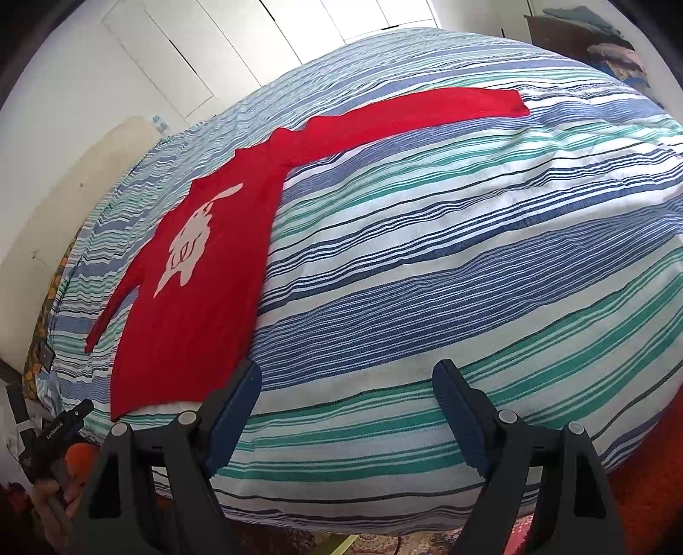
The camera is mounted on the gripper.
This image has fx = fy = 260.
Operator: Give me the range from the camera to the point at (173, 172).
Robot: Roughly 81.4 centimeters from the viewpoint.
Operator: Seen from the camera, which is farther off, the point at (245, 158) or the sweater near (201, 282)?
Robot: The point at (245, 158) is the more distant one.
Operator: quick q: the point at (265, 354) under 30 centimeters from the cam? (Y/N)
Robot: Y
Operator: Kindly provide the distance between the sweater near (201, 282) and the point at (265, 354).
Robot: Just about 15.3 centimeters.
